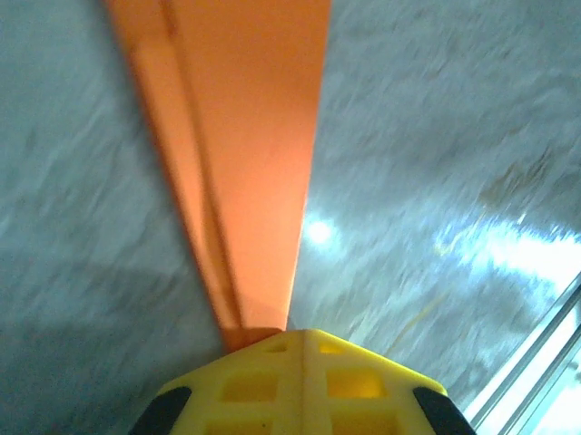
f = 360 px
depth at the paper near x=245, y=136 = 7.2 cm
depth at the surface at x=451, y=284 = 12.8 cm
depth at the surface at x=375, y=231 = 10.2 cm
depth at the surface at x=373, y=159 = 9.6 cm
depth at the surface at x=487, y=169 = 12.5 cm
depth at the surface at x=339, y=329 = 10.2 cm
